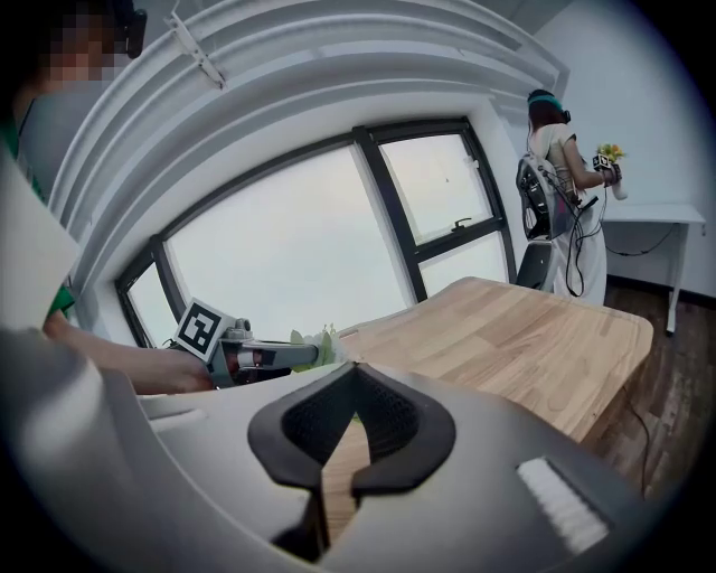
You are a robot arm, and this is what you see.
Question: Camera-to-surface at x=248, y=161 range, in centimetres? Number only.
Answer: 76.5

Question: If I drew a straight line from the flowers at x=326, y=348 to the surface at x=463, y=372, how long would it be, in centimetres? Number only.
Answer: 31.9

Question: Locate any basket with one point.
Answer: can't see any basket

